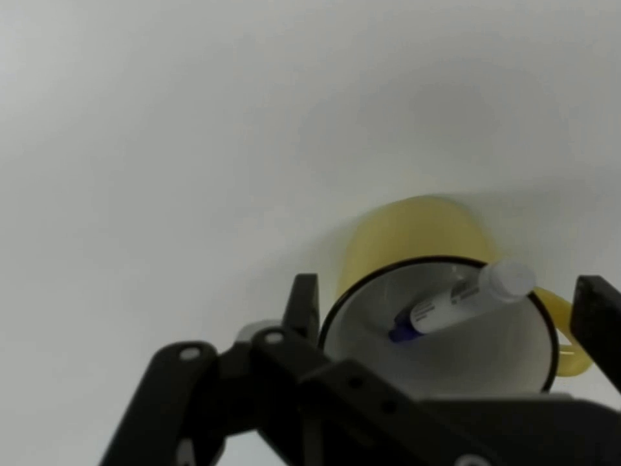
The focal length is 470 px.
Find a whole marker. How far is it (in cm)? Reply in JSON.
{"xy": [502, 285], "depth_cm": 15.0}
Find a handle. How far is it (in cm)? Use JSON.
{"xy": [574, 360], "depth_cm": 20.6}
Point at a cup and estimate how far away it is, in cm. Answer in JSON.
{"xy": [422, 246], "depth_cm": 18.5}
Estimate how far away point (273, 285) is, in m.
0.276
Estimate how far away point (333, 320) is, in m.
0.186
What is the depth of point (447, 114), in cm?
23.4
